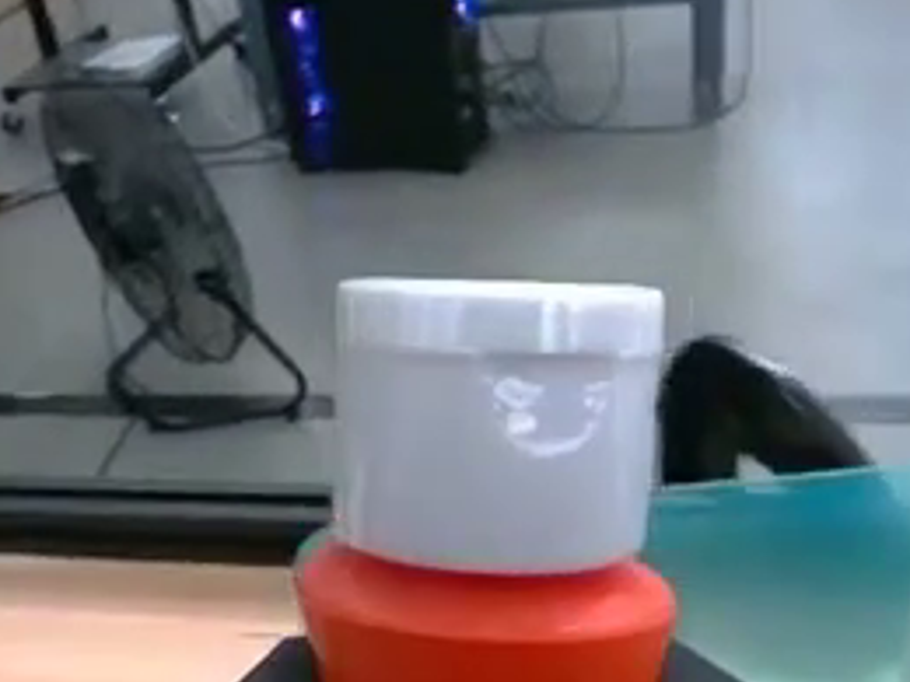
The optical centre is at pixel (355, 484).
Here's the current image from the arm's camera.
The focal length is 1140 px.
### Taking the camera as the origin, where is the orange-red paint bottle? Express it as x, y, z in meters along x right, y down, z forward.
[0.008, 0.010, 0.085]

